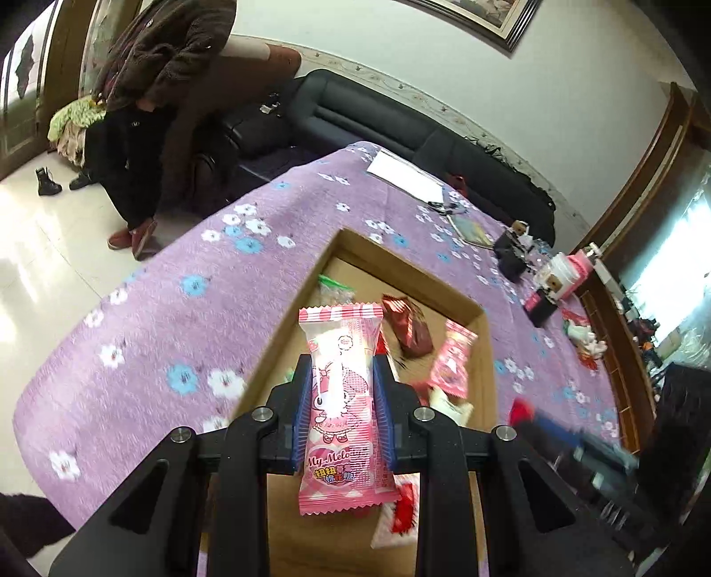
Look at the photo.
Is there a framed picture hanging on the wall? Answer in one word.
Yes
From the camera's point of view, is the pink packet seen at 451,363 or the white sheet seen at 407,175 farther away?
It's the white sheet.
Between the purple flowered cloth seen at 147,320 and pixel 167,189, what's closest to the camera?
The purple flowered cloth seen at 147,320, by the look of it.
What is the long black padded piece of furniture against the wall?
It is a black sofa.
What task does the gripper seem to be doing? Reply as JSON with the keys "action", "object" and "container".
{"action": "picking up or placing", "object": "pink wrapped snack", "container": "open cardboard box"}
